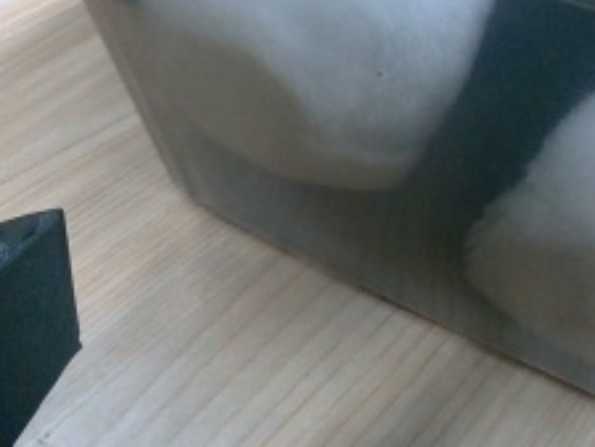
which is deeper the surface at (323,3) or the surface at (509,416)
[1] the surface at (509,416)
[2] the surface at (323,3)
[1]
Between the surface at (183,189) and the surface at (286,379), which is further from where the shot was taken?
[1] the surface at (286,379)
[2] the surface at (183,189)
[2]
the depth at the surface at (464,263)?
[1] 13.3 centimetres
[2] 26.6 centimetres
[3] 6.6 centimetres
[1]
Please tell me the depth of the surface at (17,347) as seen from the camera.
[1] 4.7 centimetres
[2] 7.7 centimetres
[2]
What is the Euclidean distance between the surface at (509,416) and the surface at (183,189)?
[1] 12.0 centimetres
[2] 28.5 centimetres
[3] 18.5 centimetres
[4] 44.0 centimetres
[1]
Quick one: depth of the surface at (538,342)?
[1] 31.8 centimetres
[2] 14.6 centimetres
[3] 69.1 centimetres
[4] 6.7 centimetres
[2]
Roughly how far is the surface at (538,342) from the surface at (323,3) in the actual scene?
[1] 10.3 centimetres
[2] 15.3 centimetres
[3] 6.9 centimetres
[1]
